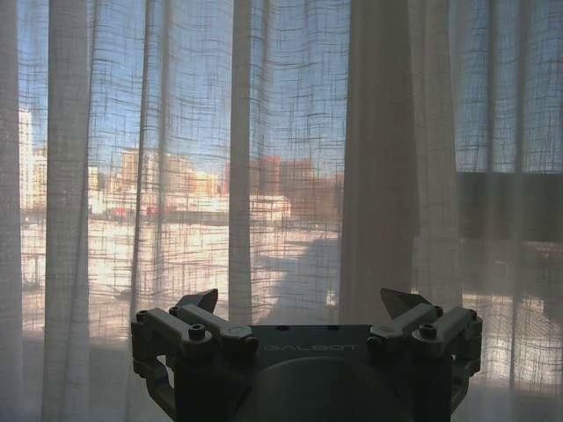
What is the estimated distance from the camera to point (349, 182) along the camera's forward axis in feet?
7.825

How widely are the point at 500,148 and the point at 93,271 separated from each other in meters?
2.945

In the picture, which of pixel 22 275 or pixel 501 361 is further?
pixel 22 275

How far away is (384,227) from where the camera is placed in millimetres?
2309

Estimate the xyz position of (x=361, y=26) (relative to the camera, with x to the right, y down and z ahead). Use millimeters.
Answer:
(531, -1284, 2340)

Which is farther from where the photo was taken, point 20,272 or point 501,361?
point 20,272

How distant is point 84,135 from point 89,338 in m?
1.561

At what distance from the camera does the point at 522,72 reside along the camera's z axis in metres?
1.926

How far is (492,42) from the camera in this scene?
7.314 ft

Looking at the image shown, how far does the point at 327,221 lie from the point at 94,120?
195.2 centimetres

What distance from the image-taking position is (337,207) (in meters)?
2.422

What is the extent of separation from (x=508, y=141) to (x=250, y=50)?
5.875 ft

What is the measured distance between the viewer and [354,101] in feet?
7.757

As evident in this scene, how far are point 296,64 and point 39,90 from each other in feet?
6.877

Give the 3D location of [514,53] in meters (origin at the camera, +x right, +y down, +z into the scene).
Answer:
(1.435, -1.009, 2.131)

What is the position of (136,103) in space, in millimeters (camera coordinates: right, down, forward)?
(-1114, -857, 2631)

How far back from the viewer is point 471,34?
2.243m

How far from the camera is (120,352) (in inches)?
101.80

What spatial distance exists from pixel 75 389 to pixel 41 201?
59.43 inches

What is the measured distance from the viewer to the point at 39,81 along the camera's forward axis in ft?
9.152
